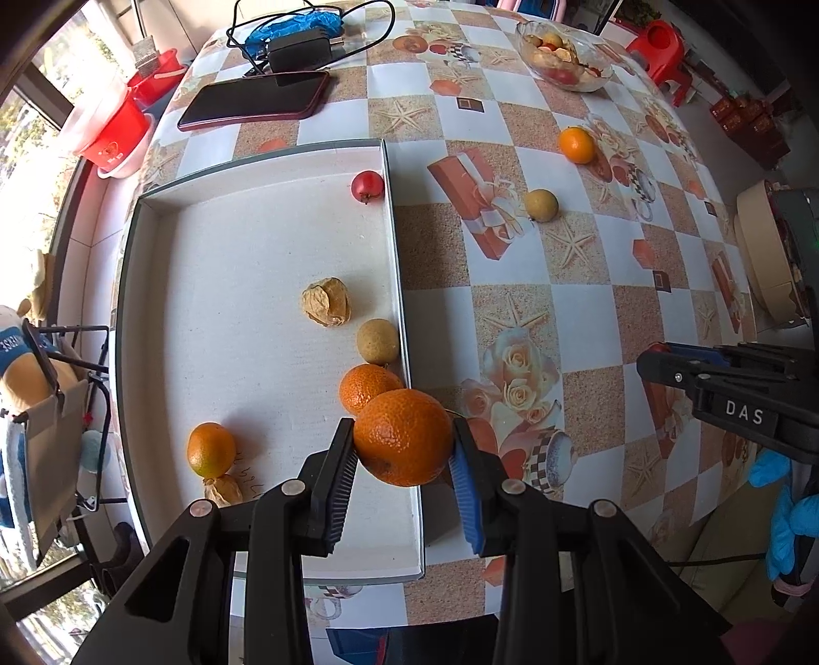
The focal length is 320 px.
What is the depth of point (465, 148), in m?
0.220
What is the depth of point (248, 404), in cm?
19.2
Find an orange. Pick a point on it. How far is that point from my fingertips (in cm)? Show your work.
Where the fingertips would meet: pixel (401, 431), depth ~ 13.1 cm
Orange: pixel (402, 433), depth ~ 9.8 cm
Ahead = object depth - fingertip depth = 9.8 - 13.1 = -3.3 cm
Right of the fingertips ~ 0.0 cm
Down from the fingertips ~ -0.8 cm
Distance = sqrt(ahead**2 + right**2 + down**2) = sqrt((-3.3)**2 + 0.0**2 + (-0.8)**2) = 3.4 cm
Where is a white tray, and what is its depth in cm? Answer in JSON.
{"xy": [225, 245], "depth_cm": 20.2}
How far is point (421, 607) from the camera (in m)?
0.183
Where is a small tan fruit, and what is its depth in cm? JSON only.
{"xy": [541, 206], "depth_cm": 19.7}
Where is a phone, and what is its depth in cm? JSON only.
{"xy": [291, 95], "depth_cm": 21.4}
